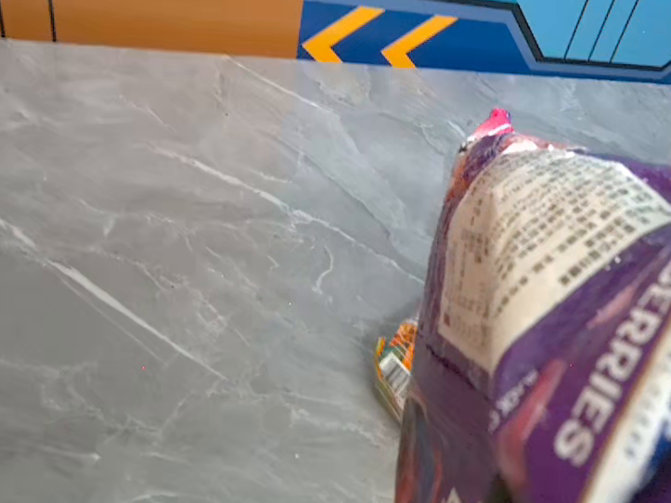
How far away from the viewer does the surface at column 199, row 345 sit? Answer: Approximately 44.4 cm.
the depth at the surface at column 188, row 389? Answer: Approximately 42.6 cm.
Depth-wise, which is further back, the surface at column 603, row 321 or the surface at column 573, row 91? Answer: The surface at column 573, row 91.
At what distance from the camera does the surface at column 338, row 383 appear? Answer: Approximately 43.5 cm.
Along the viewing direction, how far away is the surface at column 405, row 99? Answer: Approximately 63.9 cm.
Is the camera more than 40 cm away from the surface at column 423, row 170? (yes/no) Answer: Yes.
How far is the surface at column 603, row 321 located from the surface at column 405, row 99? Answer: Approximately 58.8 cm.
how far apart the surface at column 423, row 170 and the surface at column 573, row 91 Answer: Approximately 26.5 cm.
